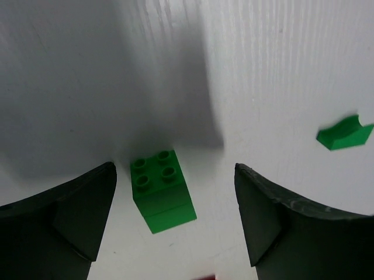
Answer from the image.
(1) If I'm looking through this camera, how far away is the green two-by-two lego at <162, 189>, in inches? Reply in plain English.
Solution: In this image, the depth of the green two-by-two lego at <162, 189> is roughly 5.1 inches.
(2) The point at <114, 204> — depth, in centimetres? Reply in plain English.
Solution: From the viewpoint of this photo, the point at <114, 204> is 17.0 centimetres away.
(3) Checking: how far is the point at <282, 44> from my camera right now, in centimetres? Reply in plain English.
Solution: The distance from the camera to the point at <282, 44> is 12.7 centimetres.
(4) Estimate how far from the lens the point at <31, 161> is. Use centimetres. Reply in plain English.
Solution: The point at <31, 161> lies at roughly 13.3 centimetres from the camera.
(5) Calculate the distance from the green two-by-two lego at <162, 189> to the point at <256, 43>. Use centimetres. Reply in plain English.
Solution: Measured point to point, the green two-by-two lego at <162, 189> and the point at <256, 43> are 9.5 centimetres apart.
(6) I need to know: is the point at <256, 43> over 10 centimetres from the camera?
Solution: Yes.
